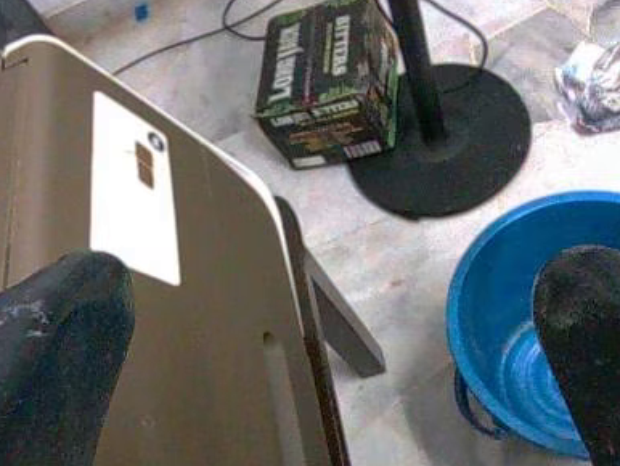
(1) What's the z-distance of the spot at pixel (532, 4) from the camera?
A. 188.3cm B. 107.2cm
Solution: B
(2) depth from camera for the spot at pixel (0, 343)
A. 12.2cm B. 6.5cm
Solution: B
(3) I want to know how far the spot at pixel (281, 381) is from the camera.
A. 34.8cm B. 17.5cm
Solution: A
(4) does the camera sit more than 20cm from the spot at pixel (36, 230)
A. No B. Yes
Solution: B
